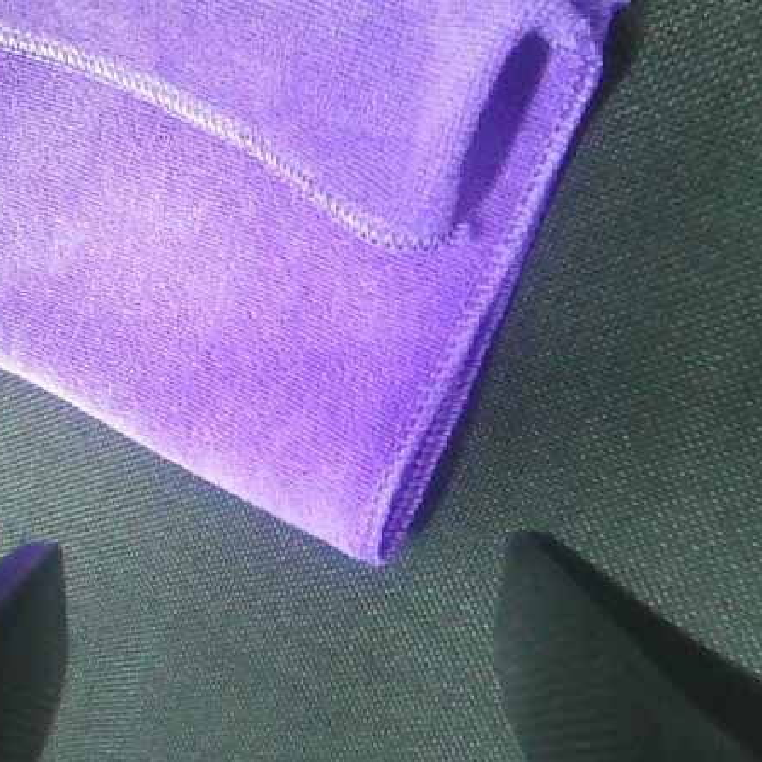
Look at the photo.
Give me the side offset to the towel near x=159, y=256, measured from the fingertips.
28 millimetres to the left
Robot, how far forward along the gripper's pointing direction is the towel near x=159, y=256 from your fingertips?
roughly 114 millimetres
